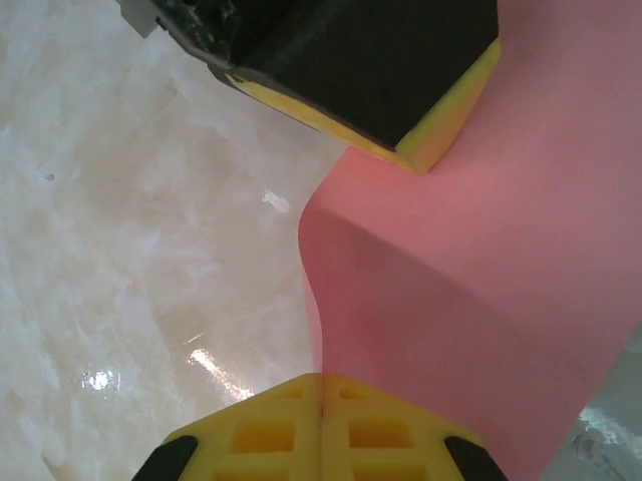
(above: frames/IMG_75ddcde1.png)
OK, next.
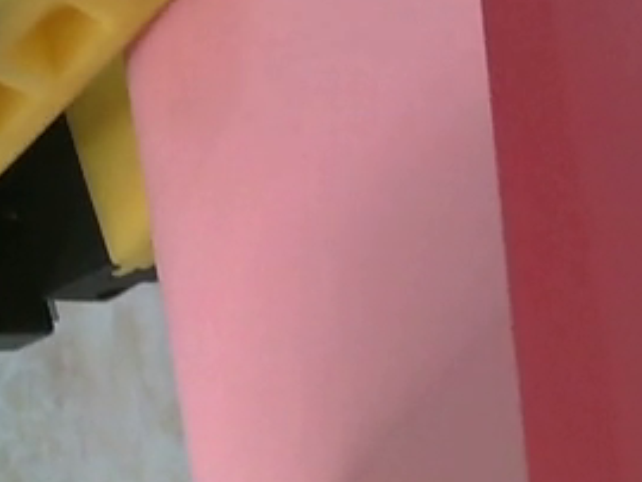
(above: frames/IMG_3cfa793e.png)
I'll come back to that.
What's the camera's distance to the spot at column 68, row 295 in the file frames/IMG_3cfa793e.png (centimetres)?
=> approximately 16.5 cm
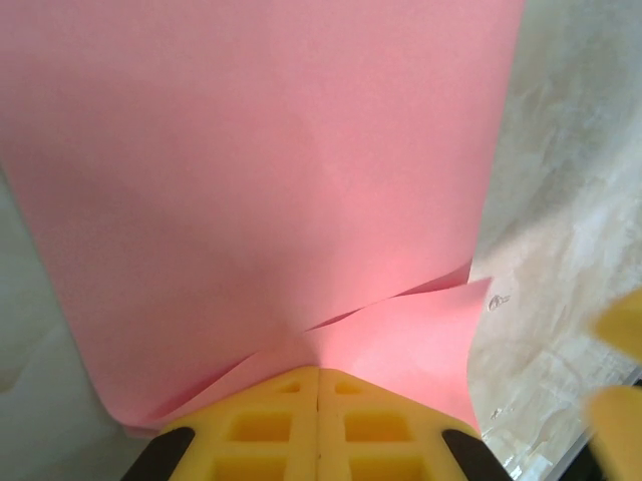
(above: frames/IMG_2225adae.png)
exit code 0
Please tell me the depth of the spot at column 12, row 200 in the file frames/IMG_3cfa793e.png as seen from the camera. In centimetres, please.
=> approximately 16.0 cm
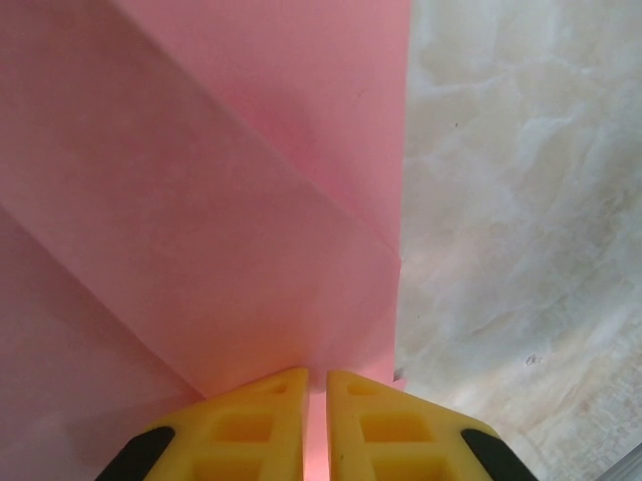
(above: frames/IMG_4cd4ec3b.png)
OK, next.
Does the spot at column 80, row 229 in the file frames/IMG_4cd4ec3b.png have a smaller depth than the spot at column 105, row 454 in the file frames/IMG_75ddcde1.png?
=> yep
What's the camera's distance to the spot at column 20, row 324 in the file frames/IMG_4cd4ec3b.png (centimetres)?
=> approximately 6.0 cm
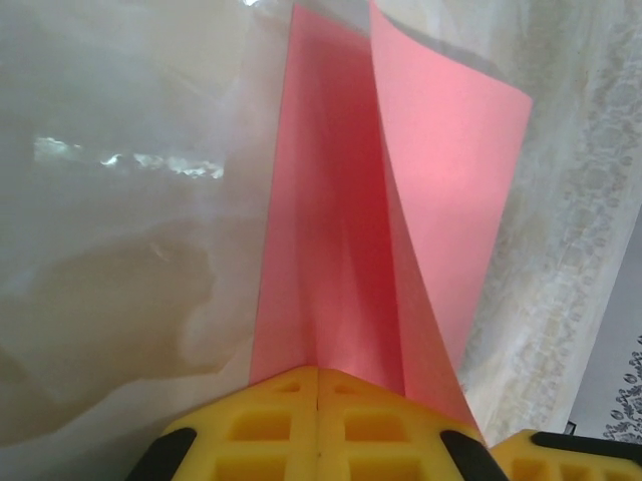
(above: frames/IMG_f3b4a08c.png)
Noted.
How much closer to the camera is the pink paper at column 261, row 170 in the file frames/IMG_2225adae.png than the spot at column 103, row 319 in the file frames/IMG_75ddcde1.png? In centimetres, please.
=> 9.2 cm
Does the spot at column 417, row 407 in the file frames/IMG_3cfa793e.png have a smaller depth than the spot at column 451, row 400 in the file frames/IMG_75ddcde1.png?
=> yep
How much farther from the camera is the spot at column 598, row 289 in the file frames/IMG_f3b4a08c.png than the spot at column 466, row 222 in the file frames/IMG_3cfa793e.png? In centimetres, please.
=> 31.4 cm
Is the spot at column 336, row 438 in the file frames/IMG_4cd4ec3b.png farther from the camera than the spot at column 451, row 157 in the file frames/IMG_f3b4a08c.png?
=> nope
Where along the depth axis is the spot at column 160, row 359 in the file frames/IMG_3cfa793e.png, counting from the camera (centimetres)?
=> approximately 27.7 cm
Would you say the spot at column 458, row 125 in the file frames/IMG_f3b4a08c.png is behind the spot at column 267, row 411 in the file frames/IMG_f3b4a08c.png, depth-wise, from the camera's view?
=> yep
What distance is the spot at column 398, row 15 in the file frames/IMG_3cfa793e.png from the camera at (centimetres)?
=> approximately 8.6 cm
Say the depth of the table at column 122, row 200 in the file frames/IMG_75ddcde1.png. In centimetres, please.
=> approximately 16.6 cm
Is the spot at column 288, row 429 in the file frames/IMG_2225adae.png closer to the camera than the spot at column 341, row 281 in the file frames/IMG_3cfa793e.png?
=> yep
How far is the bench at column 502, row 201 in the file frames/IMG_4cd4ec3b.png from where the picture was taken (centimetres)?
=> approximately 10.6 cm
